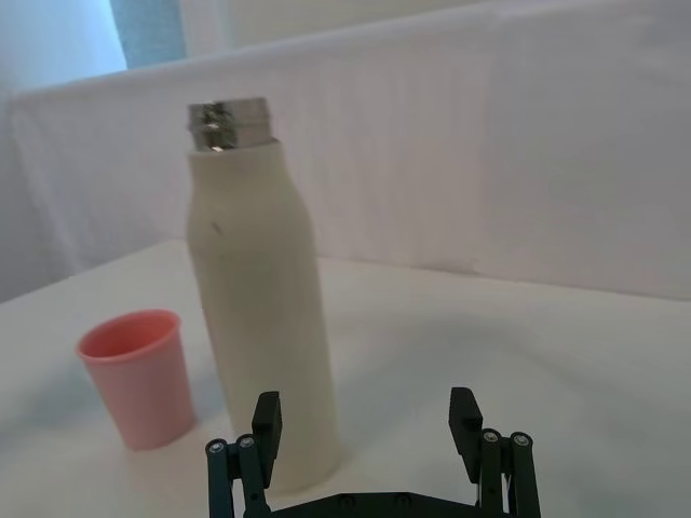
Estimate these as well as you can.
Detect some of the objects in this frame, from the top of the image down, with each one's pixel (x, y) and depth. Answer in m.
- white bottle: [249, 236]; 0.197 m
- pink cup: [135, 362]; 0.272 m

